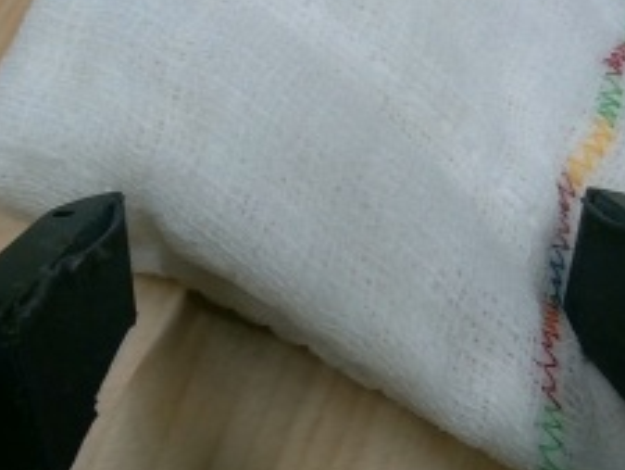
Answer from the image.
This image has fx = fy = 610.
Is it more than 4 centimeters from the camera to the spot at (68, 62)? Yes
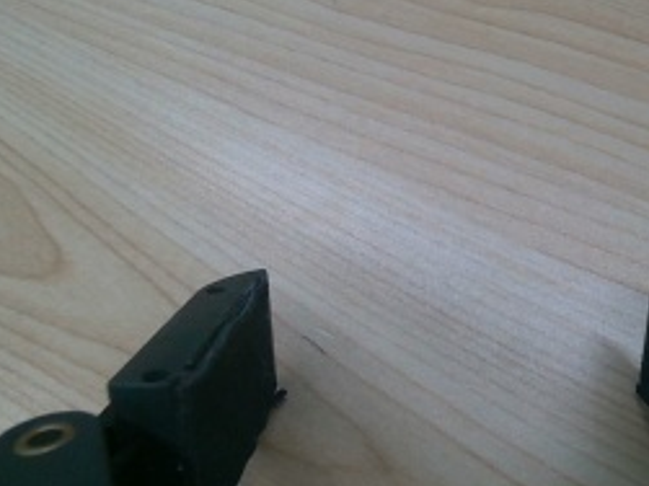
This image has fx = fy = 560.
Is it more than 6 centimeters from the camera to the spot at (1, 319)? Yes
